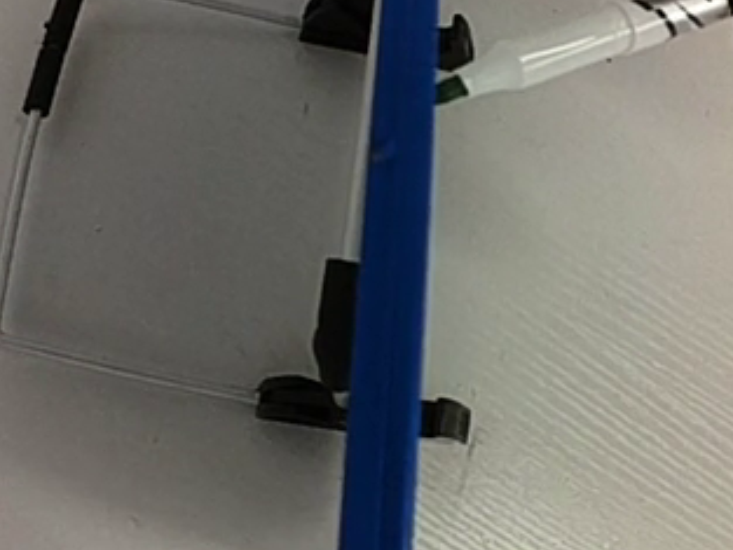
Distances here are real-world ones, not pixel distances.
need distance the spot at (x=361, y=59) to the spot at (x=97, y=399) 175 mm
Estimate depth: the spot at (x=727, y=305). About 331 mm.
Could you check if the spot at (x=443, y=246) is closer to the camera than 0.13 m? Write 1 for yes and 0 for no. 0
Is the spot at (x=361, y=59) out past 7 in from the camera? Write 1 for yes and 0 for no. 1
